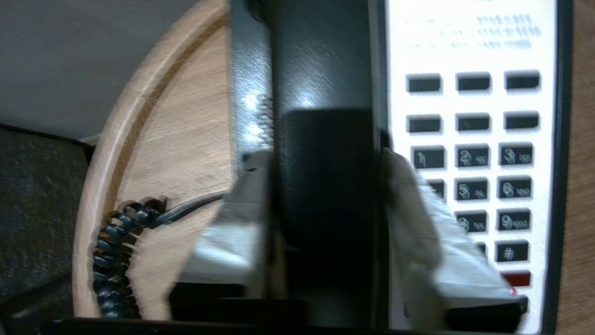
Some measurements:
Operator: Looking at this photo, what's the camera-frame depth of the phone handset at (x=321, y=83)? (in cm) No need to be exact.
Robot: About 10 cm
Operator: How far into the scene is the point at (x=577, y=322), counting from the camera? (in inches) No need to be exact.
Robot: About 7 in
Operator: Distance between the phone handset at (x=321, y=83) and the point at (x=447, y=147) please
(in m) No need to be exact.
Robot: About 0.08 m
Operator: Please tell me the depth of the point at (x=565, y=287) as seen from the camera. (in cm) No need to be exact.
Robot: About 19 cm
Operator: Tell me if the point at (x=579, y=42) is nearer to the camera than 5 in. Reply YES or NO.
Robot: NO
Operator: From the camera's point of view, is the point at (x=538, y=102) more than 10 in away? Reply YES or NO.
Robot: NO
